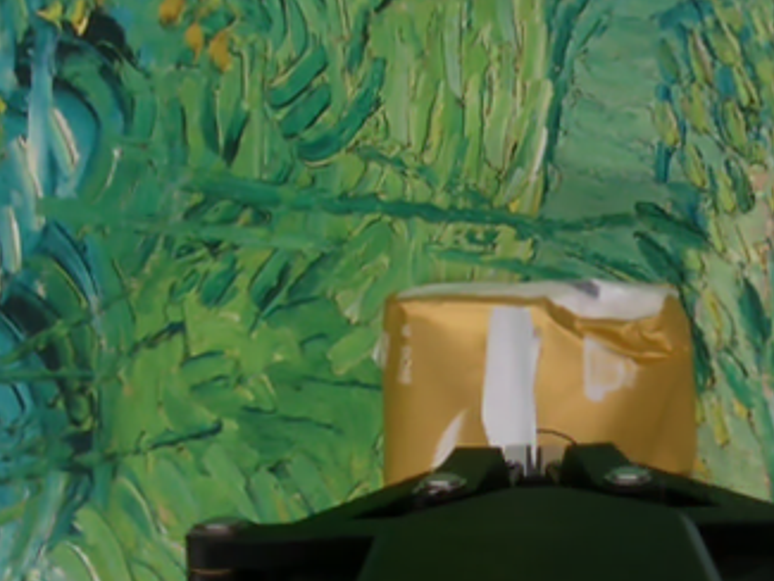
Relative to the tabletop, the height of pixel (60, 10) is 0 mm.
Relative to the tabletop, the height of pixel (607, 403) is 53 mm.
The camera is 369 mm above the tabletop.
